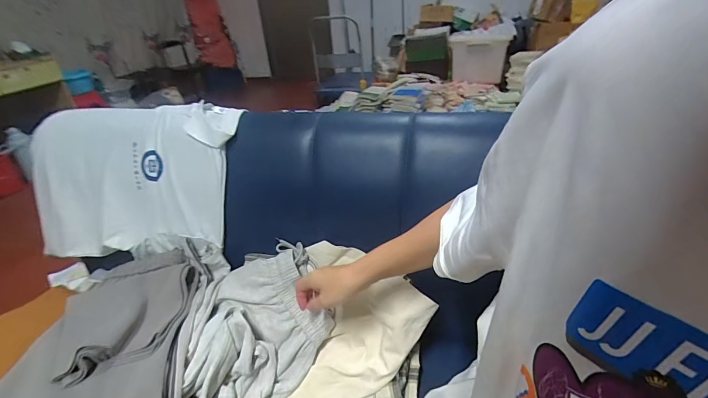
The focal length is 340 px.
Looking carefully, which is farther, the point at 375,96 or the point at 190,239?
the point at 375,96

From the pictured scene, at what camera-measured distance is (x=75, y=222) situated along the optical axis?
82.6cm

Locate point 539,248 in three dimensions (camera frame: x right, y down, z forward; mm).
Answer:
(116, 31, 215)

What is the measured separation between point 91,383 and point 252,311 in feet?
0.861

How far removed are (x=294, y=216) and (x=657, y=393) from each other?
604 millimetres

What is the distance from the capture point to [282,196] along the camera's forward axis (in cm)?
68.3

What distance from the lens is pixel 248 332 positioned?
22.53 inches

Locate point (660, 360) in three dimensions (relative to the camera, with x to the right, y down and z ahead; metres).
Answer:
(0.148, 0.078, 0.166)

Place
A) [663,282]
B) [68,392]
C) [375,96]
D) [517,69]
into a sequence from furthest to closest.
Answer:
[375,96], [517,69], [68,392], [663,282]

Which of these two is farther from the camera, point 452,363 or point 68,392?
point 452,363

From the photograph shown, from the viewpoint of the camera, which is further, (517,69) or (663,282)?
(517,69)

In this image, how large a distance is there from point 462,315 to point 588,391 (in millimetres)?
519

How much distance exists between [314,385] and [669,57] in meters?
0.614

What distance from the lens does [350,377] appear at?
1.906ft

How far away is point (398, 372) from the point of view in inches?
22.51

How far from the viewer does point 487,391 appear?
29.1 centimetres

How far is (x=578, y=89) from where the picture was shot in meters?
0.178

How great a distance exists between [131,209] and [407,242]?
2.140 ft

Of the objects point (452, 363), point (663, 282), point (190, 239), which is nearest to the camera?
point (663, 282)

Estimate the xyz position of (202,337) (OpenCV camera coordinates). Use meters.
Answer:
(-0.260, 0.238, 0.591)

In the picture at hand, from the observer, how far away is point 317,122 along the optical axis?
2.168 feet

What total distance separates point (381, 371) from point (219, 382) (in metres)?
0.259

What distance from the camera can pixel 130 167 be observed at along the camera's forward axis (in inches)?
29.79
